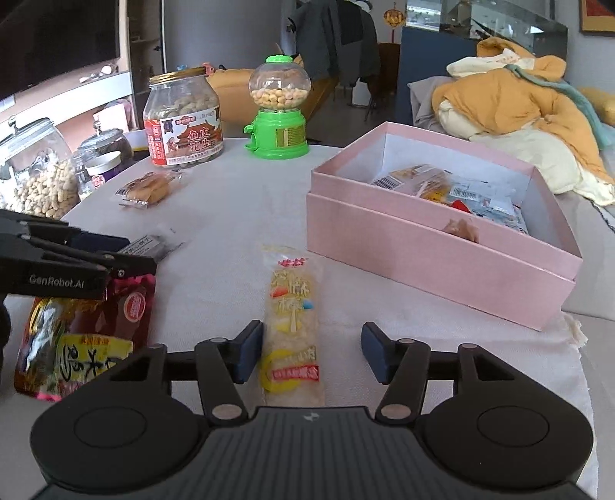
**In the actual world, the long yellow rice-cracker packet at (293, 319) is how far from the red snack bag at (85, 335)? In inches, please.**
5.3

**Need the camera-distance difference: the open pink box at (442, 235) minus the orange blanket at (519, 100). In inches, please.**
-18.3

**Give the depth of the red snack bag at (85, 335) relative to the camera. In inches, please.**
5.2

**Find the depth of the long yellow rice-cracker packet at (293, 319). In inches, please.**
5.2

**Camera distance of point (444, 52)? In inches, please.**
41.7

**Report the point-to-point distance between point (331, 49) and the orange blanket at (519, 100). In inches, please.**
34.5

